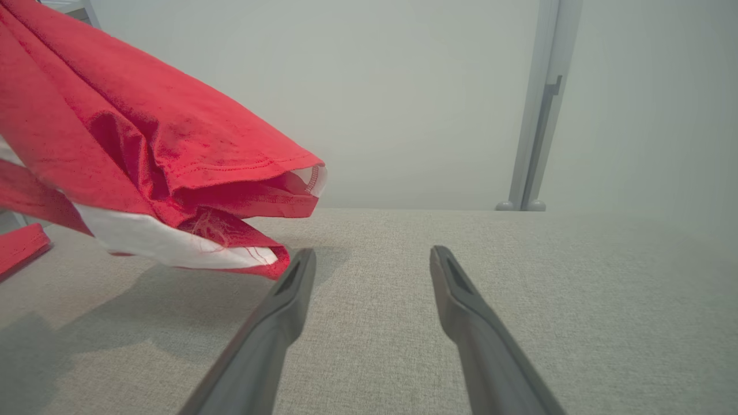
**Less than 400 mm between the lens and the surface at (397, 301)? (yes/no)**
Yes.

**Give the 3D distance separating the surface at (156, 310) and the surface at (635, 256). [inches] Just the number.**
18.9

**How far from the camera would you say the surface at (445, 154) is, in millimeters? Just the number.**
622

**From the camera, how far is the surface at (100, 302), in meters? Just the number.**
0.279

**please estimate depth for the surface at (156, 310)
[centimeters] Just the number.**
26.1

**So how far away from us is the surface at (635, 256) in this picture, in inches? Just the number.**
11.3

